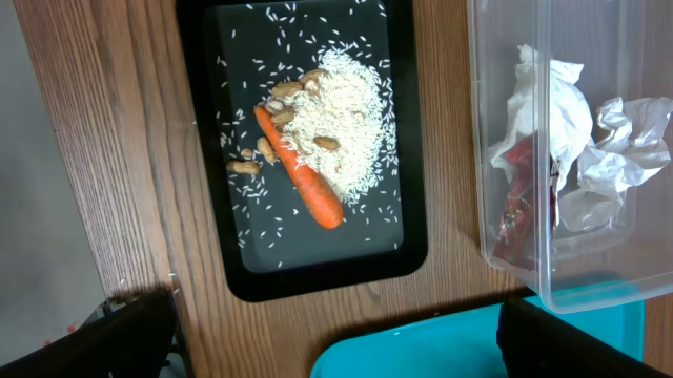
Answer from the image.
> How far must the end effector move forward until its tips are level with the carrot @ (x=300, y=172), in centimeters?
20.9 centimeters
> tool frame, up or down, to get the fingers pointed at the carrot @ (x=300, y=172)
down
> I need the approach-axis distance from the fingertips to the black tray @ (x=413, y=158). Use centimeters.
25.1 centimeters
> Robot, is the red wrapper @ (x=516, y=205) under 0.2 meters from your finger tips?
no
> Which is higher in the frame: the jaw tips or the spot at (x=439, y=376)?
the jaw tips
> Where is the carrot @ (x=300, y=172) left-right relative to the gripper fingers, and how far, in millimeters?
33 millimeters left
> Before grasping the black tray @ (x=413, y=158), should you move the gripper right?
yes
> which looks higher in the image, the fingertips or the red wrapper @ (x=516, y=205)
the red wrapper @ (x=516, y=205)
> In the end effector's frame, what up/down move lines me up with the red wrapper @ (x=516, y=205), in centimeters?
8.2 centimeters down
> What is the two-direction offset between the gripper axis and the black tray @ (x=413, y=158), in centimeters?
7.6 centimeters right, 4.9 centimeters down
